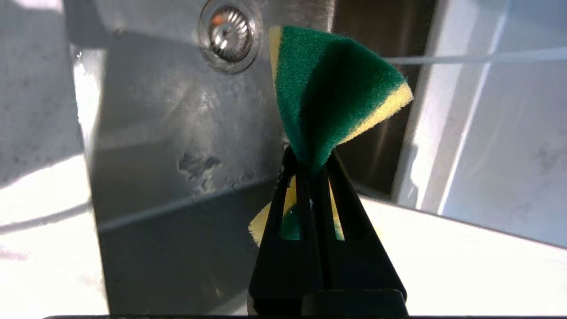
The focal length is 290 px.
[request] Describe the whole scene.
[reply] A black gripper is holding a bent green and yellow sponge above a metal sink. The sink has a round drain with something orange in it. Pale surfaces surround the sink, and some of them are brightly lit.
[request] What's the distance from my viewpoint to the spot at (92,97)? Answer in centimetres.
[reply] 33.9 cm
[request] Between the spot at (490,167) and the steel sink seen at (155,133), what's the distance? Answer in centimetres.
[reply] 64.8 cm
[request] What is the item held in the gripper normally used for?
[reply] Scrubbing and washing dishes
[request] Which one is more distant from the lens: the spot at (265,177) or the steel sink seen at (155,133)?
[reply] the spot at (265,177)
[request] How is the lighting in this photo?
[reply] Uneven, with bright patches and dark shadows
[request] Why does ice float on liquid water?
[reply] Ice is less dense than liquid water.
